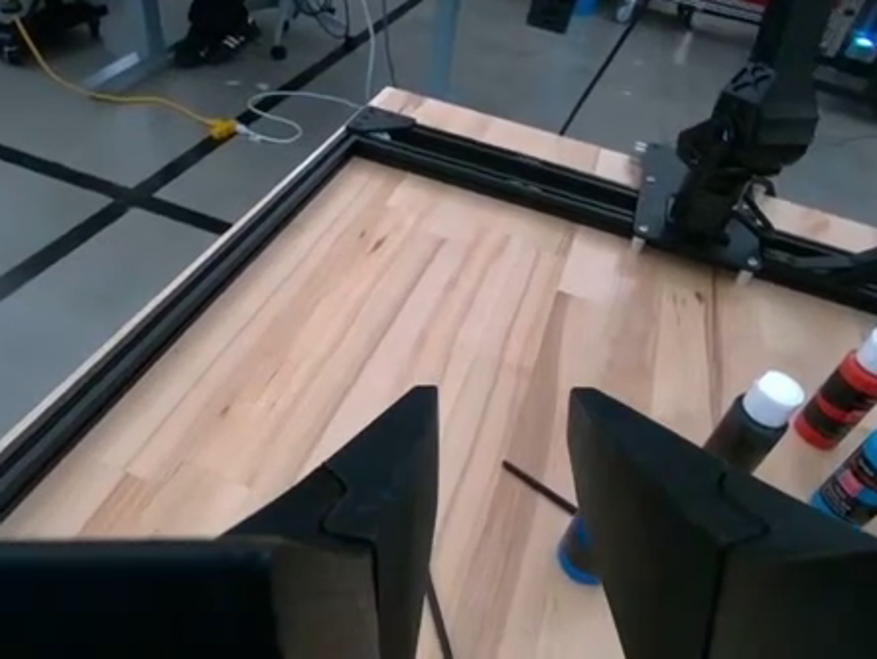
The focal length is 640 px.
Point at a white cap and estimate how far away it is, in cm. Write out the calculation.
Location: (773, 395)
Endpoints: (753, 419), (792, 380)
Size in pixels = sqrt((792 - 753)^2 + (419 - 380)^2) = 55 px
Real size ≈ 3.2 cm
Distance = focal length * real size / size in pixels = 640 * 3.2 / 55 = 37.2 cm
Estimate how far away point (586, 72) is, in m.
3.23
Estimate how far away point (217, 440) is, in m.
0.40
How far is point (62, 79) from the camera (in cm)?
238.1
